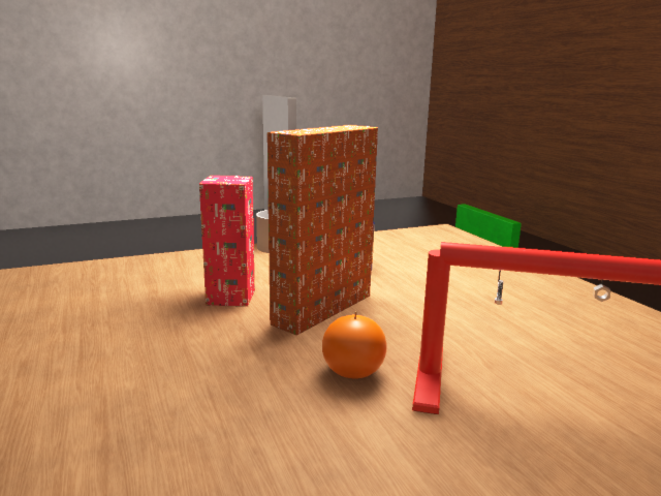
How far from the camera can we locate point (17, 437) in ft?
1.787

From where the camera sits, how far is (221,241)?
83.8cm

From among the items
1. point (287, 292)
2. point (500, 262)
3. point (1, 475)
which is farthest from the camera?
point (287, 292)

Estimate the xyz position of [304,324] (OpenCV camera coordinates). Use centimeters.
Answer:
(-3.9, 11.5, 78.4)

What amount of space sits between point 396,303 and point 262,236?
14.63 inches

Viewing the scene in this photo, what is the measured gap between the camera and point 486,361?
0.716 metres

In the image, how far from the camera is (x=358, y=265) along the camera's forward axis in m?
0.874

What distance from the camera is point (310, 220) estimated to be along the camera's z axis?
0.746 m

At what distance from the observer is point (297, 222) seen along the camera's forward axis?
0.725 m

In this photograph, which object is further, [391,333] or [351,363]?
[391,333]

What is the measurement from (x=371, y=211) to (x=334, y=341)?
296 mm

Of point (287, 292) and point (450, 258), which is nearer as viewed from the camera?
point (450, 258)

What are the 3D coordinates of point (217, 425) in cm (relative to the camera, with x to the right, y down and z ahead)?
(-12.3, 19.2, 57.1)

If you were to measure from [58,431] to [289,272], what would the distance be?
0.342 m

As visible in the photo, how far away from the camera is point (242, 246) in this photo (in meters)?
0.840

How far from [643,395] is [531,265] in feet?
0.765

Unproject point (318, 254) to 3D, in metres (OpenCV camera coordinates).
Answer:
(-0.018, 0.010, 0.778)

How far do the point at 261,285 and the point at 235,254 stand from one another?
0.133 meters

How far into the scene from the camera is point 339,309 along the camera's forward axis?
853 mm

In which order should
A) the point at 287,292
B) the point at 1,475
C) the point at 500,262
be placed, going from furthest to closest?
the point at 287,292, the point at 500,262, the point at 1,475

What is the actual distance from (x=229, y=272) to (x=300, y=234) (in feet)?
0.591

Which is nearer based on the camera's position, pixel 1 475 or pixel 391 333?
pixel 1 475

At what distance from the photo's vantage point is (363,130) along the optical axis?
0.806 metres
